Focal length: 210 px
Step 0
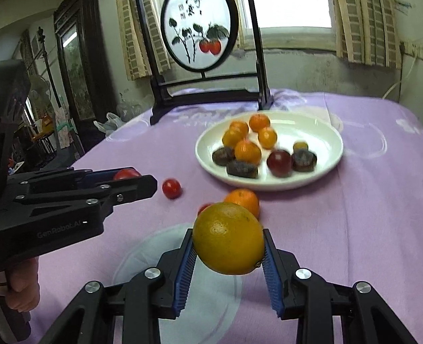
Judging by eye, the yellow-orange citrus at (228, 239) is 9 centimeters from the camera.
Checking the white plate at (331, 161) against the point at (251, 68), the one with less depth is the white plate at (331, 161).
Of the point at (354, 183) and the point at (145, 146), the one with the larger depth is the point at (145, 146).
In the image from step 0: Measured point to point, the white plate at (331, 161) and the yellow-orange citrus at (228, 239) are 25 centimeters apart.
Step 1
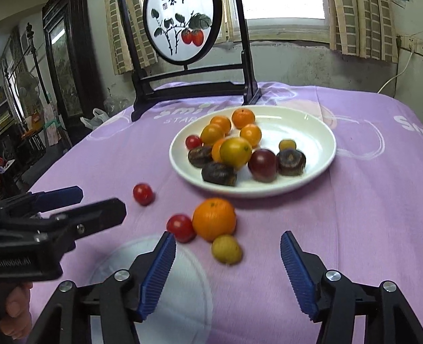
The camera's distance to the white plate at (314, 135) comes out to 31 centimeters.
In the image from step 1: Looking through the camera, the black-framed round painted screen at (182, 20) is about 41 centimeters away.
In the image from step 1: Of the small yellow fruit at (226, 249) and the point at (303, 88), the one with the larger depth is the point at (303, 88).
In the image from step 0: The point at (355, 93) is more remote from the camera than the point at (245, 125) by 47 centimeters.
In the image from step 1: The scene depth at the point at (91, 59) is 127 centimeters.
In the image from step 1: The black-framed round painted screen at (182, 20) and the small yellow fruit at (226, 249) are 51 centimeters apart.
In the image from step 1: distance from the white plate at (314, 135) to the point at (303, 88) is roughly 27 centimeters
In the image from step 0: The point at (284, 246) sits 21 centimeters from the camera.
